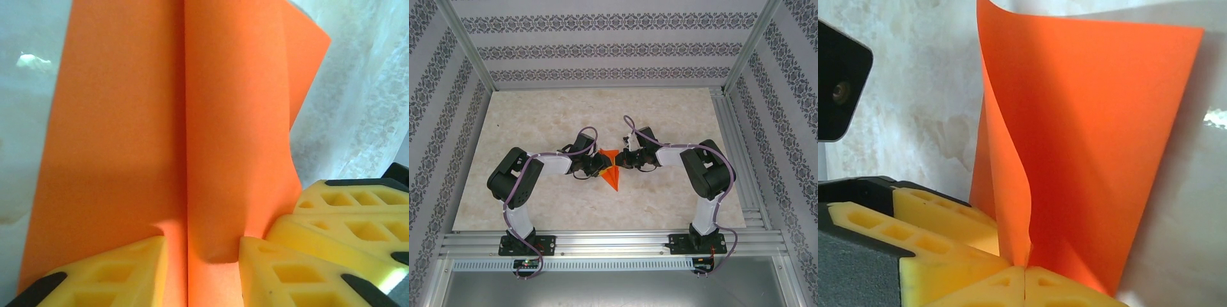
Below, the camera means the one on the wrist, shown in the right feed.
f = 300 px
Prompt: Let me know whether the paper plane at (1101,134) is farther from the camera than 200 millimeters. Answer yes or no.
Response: no

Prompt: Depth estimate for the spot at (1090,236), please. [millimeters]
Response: 96 millimeters

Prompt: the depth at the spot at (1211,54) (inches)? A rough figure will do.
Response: 3 inches

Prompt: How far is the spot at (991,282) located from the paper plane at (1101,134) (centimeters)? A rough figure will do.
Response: 5 centimeters

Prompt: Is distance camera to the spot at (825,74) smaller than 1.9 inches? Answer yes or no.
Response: no

